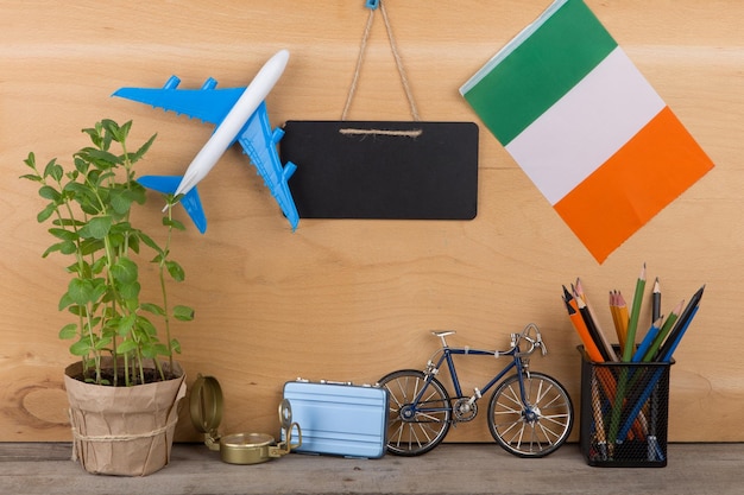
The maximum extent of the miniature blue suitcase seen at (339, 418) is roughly 0.10 metres.
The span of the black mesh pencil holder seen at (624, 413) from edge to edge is 0.08 metres.
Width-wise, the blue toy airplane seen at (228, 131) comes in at 0.19 metres.
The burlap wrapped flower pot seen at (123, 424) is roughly 0.09 metres across.
